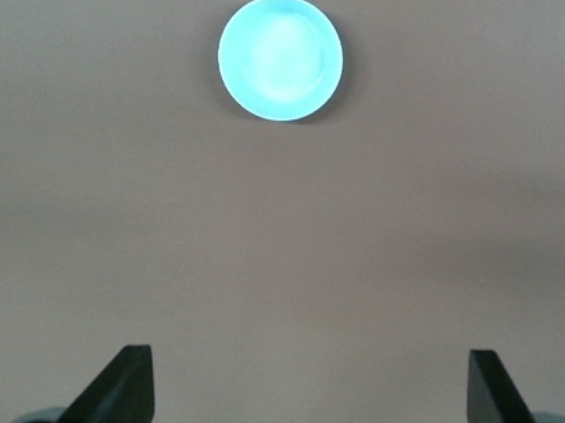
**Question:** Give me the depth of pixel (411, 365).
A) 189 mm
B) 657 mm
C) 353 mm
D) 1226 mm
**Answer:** B) 657 mm

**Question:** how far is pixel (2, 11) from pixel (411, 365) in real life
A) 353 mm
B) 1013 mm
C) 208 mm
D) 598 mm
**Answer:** D) 598 mm

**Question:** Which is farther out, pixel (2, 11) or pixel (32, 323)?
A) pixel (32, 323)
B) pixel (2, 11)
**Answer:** A) pixel (32, 323)

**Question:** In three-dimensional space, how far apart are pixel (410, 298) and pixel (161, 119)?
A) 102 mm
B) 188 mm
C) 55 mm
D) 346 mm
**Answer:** D) 346 mm

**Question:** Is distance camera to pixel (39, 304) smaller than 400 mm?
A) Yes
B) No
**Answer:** B) No

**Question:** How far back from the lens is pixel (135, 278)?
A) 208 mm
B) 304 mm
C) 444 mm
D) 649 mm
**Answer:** D) 649 mm

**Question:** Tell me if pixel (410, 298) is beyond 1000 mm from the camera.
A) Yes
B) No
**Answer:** B) No

